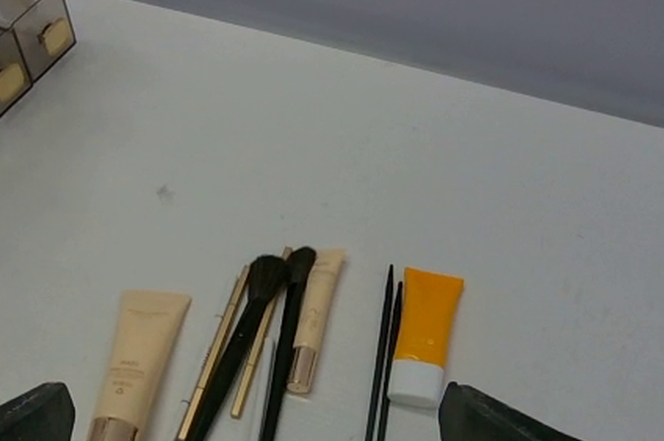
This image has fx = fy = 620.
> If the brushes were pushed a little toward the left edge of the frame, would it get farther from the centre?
Yes
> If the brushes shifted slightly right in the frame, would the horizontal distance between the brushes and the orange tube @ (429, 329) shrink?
Yes
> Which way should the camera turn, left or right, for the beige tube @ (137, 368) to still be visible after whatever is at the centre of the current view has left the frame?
Left
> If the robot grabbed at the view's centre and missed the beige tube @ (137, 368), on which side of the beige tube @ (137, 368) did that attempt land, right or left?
Right
